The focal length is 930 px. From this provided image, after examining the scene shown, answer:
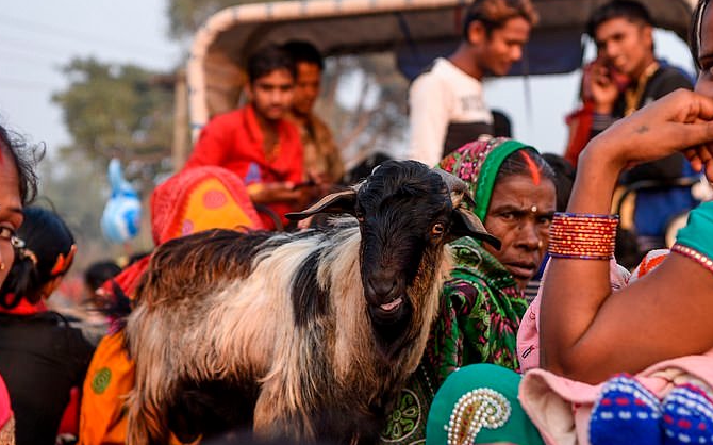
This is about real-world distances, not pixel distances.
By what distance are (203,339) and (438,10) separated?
460 cm

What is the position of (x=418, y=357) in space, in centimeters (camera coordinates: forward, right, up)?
(384, 26, -56)

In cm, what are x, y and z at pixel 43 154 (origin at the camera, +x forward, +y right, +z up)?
(311, -102, 22)

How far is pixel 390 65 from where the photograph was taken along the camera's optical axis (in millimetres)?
33948

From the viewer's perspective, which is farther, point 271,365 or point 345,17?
point 345,17

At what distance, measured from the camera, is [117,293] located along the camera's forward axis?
5.21 meters

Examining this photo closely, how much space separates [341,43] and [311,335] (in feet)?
17.6

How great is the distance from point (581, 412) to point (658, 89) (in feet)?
16.3

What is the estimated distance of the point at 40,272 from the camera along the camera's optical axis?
467cm

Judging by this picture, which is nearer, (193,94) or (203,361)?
(203,361)

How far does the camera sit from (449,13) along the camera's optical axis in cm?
815

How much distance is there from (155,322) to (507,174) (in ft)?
6.05

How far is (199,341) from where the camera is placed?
434cm

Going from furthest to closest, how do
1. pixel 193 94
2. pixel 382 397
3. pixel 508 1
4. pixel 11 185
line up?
pixel 193 94 > pixel 508 1 > pixel 382 397 > pixel 11 185

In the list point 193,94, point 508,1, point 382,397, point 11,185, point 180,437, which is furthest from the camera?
point 193,94

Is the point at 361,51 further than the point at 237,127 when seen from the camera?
Yes

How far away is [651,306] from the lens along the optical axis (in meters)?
1.88

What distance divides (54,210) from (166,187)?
0.74 metres

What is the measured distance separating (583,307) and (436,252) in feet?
5.88

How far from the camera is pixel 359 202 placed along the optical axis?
3.71 m

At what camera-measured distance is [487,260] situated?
414cm

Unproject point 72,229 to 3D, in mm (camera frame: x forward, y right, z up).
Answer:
(5835, -1740, -44)

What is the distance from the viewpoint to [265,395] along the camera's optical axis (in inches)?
158
